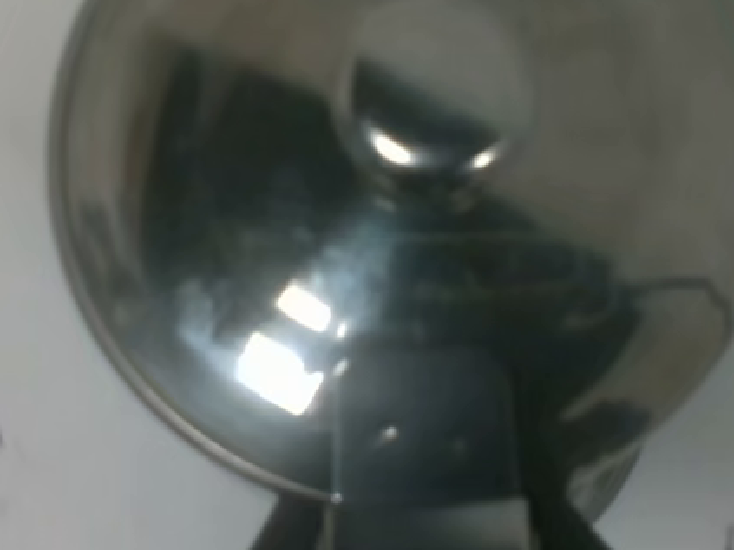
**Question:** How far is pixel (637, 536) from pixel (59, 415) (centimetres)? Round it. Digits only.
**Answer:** 13

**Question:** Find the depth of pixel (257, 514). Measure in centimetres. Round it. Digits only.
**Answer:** 23

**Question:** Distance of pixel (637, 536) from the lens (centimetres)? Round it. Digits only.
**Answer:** 23

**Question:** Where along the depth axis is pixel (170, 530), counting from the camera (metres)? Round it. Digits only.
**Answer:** 0.23

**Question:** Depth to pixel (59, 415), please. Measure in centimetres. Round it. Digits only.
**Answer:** 23

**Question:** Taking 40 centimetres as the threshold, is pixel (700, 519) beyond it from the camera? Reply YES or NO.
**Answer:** NO

